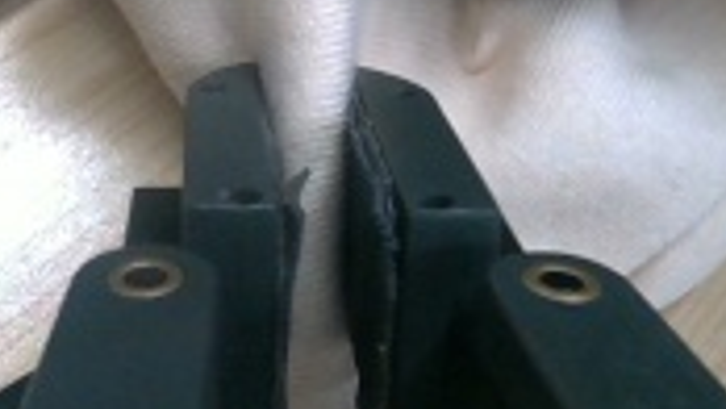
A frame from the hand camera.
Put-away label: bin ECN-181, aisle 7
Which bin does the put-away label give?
The label gives bin ECN-181.
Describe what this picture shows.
A dark two-fingered gripper is positioned around a fold of pale fabric, with a light wood-look surface beneath it.
How far would I have to move to get from the spot at column 73, row 22 to the cloth at column 611, row 85 in a straight line? A rough figure will do.
I get 0.07 meters.
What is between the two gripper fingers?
A fold of pale cloth is between the gripper fingers.
